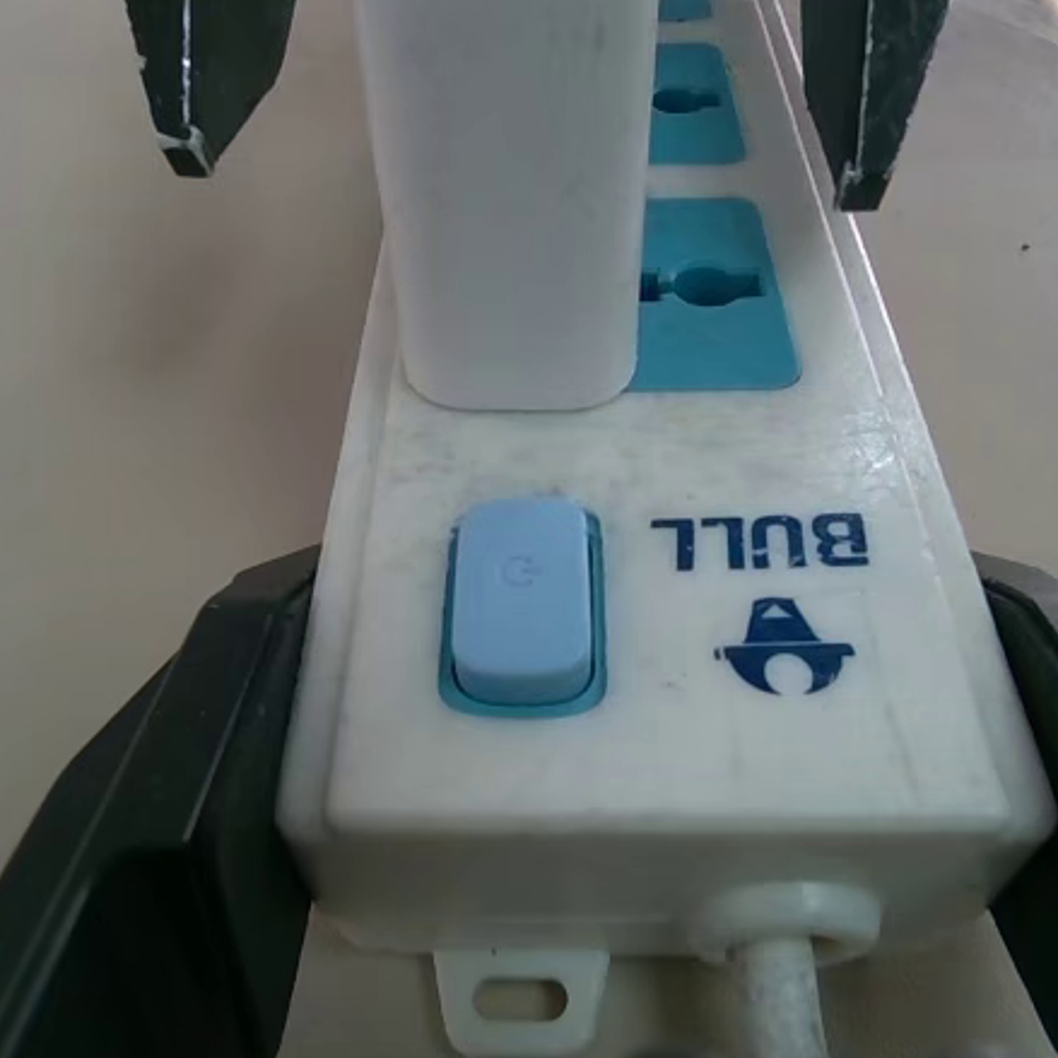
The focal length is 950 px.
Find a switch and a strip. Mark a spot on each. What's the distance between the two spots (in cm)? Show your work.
Switch: pixel (526, 608), depth ~ 7.4 cm
Strip: pixel (798, 719), depth ~ 7.1 cm
Offset in the image plane ~ 2.2 cm
Depth offset = 7.4 - 7.1 = 0.3 cm
Total distance = sqrt(offset in the image plane**2 + depth offset**2) = sqrt(2.2**2 + 0.3**2) = 2.2 cm
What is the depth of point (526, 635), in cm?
7.3
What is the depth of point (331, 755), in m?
0.069
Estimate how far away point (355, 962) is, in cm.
9.1
